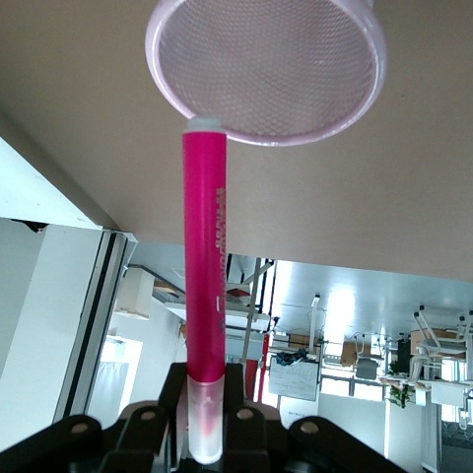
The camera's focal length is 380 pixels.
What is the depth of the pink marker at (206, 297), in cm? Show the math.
Physical size ≈ 1.4 cm
Edge pixels: (186, 297), (225, 297)
Size in the image = 225 − 186 = 39 px
Depth = focal length × physical size / size in the image = 380 × 1.4 / 39 = 13.6 cm
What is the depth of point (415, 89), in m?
0.25
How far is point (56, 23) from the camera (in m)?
0.25
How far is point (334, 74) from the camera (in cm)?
16.7
